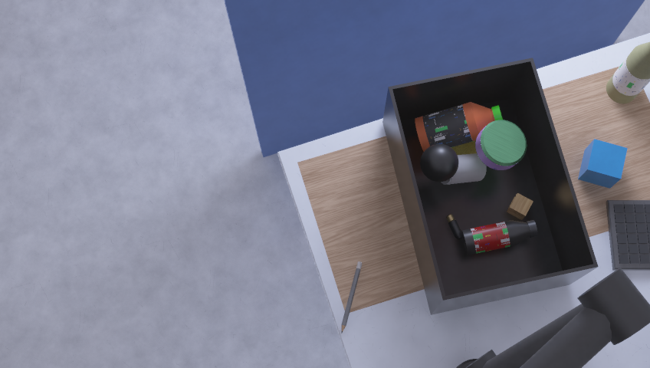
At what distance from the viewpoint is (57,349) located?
218.8cm

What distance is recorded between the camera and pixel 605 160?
59.73 inches

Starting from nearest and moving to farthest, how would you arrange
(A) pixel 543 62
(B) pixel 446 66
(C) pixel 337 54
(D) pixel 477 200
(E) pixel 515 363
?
(E) pixel 515 363 → (D) pixel 477 200 → (C) pixel 337 54 → (B) pixel 446 66 → (A) pixel 543 62

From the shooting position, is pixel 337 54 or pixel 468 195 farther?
pixel 337 54

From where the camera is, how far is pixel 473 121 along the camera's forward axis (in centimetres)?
147.9

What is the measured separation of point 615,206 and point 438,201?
0.33 metres

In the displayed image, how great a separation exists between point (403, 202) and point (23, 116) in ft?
4.34

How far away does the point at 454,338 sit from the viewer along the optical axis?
148.8 centimetres

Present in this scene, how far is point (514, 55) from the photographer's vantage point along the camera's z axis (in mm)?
2237

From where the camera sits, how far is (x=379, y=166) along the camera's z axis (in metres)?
1.58

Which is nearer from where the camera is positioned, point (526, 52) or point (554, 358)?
point (554, 358)

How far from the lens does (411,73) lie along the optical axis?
2.11 metres

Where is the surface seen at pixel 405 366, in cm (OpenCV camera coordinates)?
(14.3, 32.4, 147.5)

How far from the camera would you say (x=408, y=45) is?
194.5cm

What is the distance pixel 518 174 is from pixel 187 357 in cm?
105.7

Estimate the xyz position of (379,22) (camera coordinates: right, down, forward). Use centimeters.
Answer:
(11.7, -34.5, 178.1)

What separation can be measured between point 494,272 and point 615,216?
0.25 m

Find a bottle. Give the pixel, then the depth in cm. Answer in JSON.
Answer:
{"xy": [454, 124], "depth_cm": 148.7}

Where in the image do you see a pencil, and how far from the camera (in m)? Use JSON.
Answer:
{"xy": [351, 295], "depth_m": 1.503}
